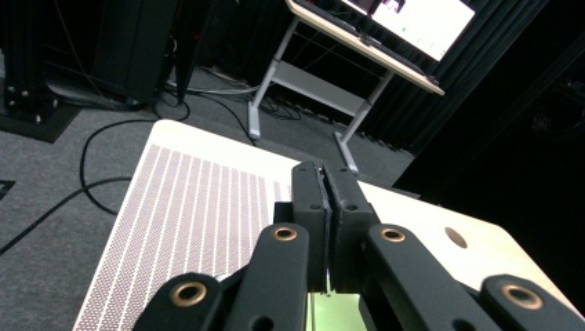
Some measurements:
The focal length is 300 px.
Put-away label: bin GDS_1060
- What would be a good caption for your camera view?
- A black robot gripper reaches over a light table in a dark-curtained room.
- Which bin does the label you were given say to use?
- Bin GDS_1060
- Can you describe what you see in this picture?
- A black gripper points over a pale tabletop with a patterned sheet and something green on it, while a desk with a lit screen, dark curtains and loose cables on a grey floor are in the background.
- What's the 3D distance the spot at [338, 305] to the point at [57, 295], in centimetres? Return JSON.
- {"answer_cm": 85.9}
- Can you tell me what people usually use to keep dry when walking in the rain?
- An umbrella or a raincoat
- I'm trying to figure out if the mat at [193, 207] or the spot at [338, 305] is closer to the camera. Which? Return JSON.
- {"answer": "spot at [338, 305]"}
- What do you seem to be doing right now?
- I seem to be holding my gripper above a green item on a table, but the exact task isn't clear.
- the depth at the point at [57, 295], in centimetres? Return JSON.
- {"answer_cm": 76.6}
